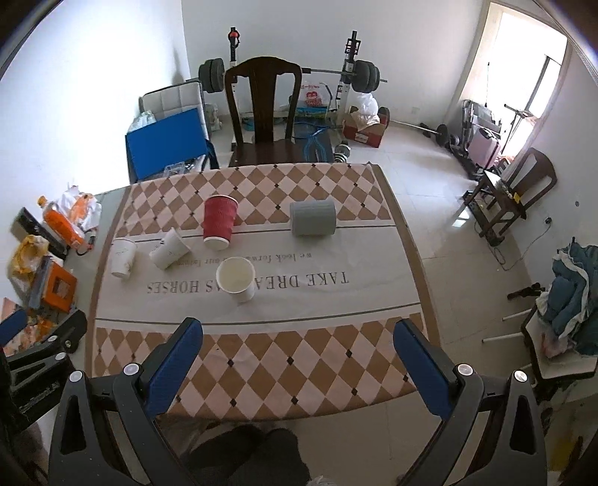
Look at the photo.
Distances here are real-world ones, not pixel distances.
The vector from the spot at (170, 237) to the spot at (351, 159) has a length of 1.78 meters.
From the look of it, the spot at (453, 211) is 1.67 meters from the camera.
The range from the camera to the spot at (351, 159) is 1.88 meters.
